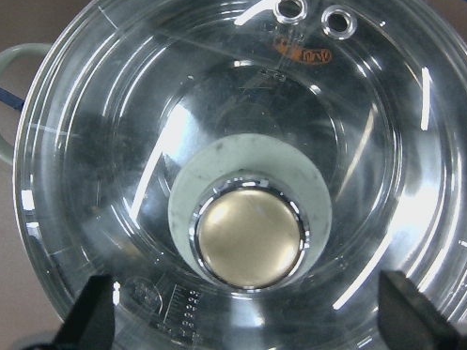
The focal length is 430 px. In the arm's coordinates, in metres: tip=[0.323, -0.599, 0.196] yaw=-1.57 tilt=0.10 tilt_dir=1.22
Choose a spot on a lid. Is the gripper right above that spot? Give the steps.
Lid: at (343, 155)
Spot straight below the gripper: (243, 283)
Gap right in the picture ≈ 0.063 m
Gap up in the picture ≈ 0.030 m
Picture right, in the arm's axes = (cos(yaw), sin(yaw)) = (cos(-1.57), sin(-1.57)) = (0.001, -1.000)
Picture up, in the arm's axes = (-sin(yaw), cos(yaw)) = (1.000, 0.001)
Move = gap right * picture right + gap up * picture up = 0.063 * (0.001, -1.000) + 0.030 * (1.000, 0.001) = (0.030, -0.063) m
Goal = tip + move = (0.323, -0.599) + (0.030, -0.063) = (0.353, -0.662) m
Distance to move = sqrt(0.030^2 + (-0.063)^2) = 0.070 m
Lined up (within 0.02 m)? 0.070 >= 0.02, so no
